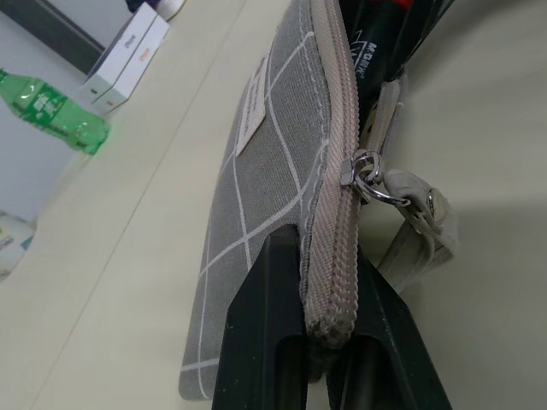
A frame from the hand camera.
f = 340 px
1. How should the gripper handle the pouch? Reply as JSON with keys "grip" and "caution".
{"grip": "pinch the closed fabric end firmly", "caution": "keep it level so the contents don't slide out of the open zipper"}
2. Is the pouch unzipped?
Yes, it's partly open.
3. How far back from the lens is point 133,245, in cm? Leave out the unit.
26.9
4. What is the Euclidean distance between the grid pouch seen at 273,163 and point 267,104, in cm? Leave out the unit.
2.9
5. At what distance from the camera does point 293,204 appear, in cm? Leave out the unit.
10.1
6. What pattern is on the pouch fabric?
It has thin white lines crossing in a grid on grey.
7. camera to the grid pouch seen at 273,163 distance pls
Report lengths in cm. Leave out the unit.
11.9
